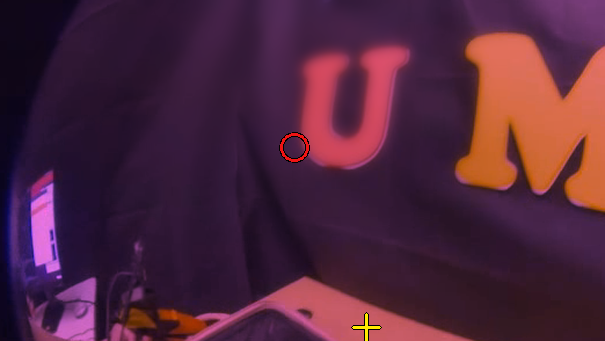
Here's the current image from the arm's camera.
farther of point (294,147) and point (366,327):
point (294,147)
